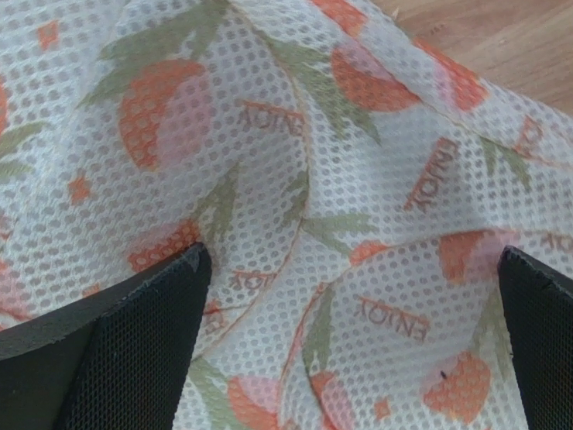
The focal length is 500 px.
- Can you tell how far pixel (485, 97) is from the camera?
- 137 millimeters
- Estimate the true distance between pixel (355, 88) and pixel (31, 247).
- 97 millimeters
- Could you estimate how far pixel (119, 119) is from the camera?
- 138 millimeters
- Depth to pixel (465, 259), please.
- 143 millimeters
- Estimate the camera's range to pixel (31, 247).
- 143 millimeters
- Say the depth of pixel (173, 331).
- 126 millimeters
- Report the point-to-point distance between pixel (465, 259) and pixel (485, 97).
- 48 millimeters
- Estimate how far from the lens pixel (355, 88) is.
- 139 millimeters
